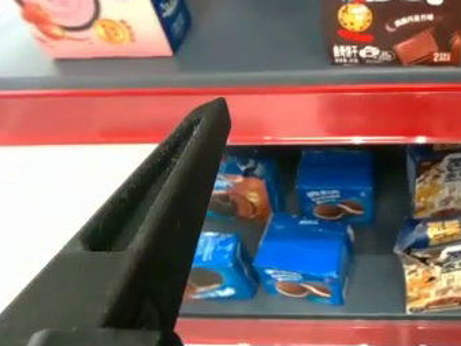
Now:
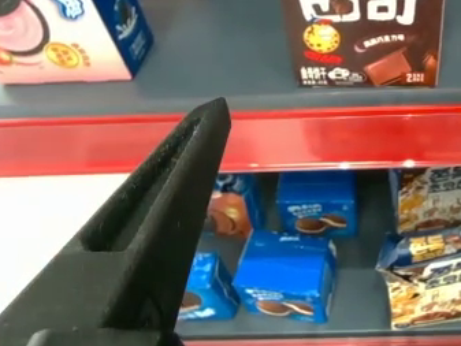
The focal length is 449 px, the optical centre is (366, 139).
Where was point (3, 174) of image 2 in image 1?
[54, 141]
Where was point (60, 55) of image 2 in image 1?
[108, 31]
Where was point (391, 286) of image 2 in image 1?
[408, 269]
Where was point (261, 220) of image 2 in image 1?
[281, 205]
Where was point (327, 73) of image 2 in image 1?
[358, 51]
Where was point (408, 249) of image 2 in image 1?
[425, 233]
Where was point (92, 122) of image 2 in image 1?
[137, 93]
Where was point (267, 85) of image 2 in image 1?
[300, 62]
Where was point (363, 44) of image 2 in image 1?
[394, 23]
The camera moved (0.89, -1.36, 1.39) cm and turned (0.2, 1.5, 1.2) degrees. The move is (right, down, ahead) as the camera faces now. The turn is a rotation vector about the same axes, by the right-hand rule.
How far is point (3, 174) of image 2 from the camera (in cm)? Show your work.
Match in image 1: (54, 141)
Lens distortion: too large to triangulate
Estimated depth: about 24.8 cm
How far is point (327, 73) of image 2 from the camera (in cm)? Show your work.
Match in image 1: (358, 51)
Lens distortion: small
Without the rotation = (358, 51) rotated by (-0.2, -1.5, -1.2) degrees = (344, 53)
Shift in y = 53 - 73 = -20 px
Pixels from centre = 53 - 139 = -86 px
Depth = (focal length * move down - pixels from centre * move ahead) / shift = (449 * (-1.36) - (-86) * 1.39) / (-20) = (-610.64 - (-119.54)) / (-20) = -491.1 / (-20) = 24.6 cm
